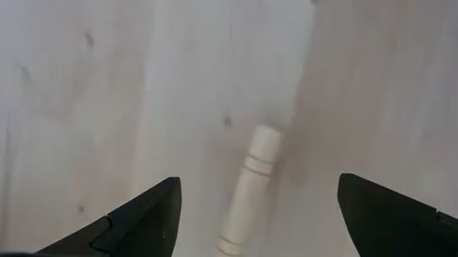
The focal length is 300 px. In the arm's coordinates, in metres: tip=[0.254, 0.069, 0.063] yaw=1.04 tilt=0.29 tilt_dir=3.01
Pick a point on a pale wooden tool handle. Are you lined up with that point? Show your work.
Pale wooden tool handle: pixel (263, 149)
Going straight down, the gripper lands at: (261, 156)
Gap right in the picture ≈ 0.000 m
Gap up in the picture ≈ 0.004 m
Picture right, in the arm's axes = (cos(yaw), sin(yaw)) = (cos(1.04), sin(1.04)) = (0.506, 0.862)
Picture up, in the arm's axes = (-sin(yaw), cos(yaw)) = (-0.862, 0.506)
Move = gap right × picture right + gap up × picture up = 0.000 × (0.506, 0.862) + 0.004 × (-0.862, 0.506) = (-0.003, 0.002) m
Goal = tip + move = (0.254, 0.069) + (-0.003, 0.002) = (0.251, 0.071) m
Length of the move = √((-0.003)² + 0.002²) = 0.004 m
Lined up (within 0.02 m)? 0.004 < 0.02, so yes
